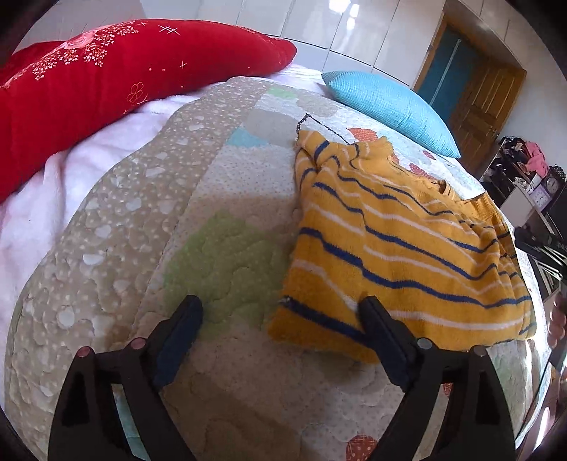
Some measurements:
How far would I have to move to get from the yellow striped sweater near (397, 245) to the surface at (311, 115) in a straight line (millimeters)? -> 305 millimeters
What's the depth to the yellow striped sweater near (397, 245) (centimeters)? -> 14.0 centimeters
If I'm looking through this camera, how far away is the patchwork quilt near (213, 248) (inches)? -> 5.2 inches
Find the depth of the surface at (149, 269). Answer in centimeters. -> 10.9 centimeters
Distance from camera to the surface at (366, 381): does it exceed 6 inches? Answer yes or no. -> no
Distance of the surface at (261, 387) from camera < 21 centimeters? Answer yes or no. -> yes
